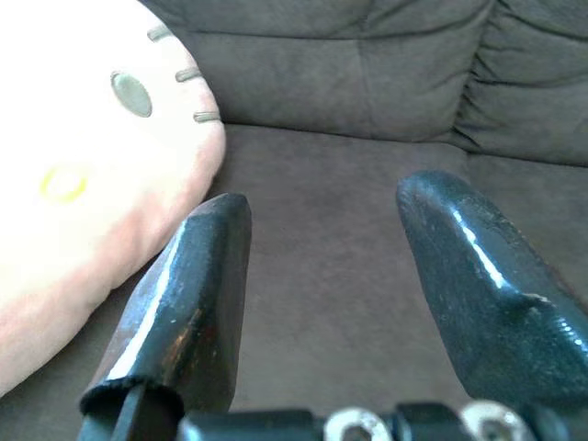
Tell me the distance from the viewpoint to pixel x=479, y=294. I need it in millimeters. Roughly is fine. Number only. 61
Estimate depth: the seat cushion at pixel x=349, y=265. I need it in millimeters. Roughly is fine. Number only. 373
Is the distance from the camera to pixel x=424, y=188 greater than the distance to pixel x=63, y=141? Reply YES or NO. NO
Give me the depth of pixel x=374, y=283. I need it in millimeters. Roughly is fine. Number only. 359
How far is pixel x=204, y=251 from me, looking through this camera, in millimeters? Roughly is fine. Number only. 64
Report the depth value at pixel x=200, y=151. I need it in millimeters. Roughly is fine. Number only. 392
